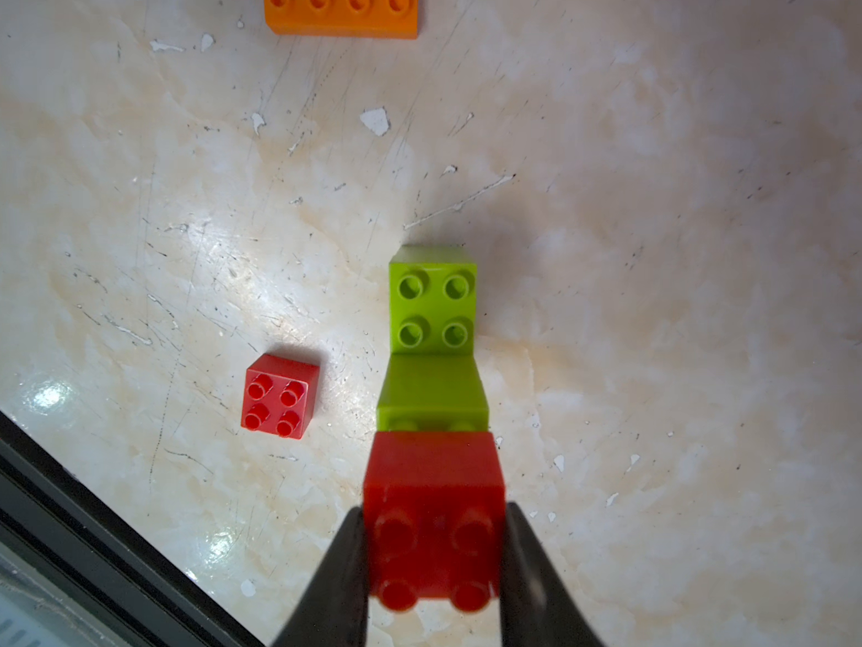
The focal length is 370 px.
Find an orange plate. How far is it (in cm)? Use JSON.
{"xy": [393, 20], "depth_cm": 15.5}
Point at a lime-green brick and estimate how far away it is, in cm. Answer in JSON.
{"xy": [429, 273], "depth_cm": 13.2}
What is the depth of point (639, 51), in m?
0.166
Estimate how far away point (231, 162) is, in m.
0.177
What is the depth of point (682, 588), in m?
0.240
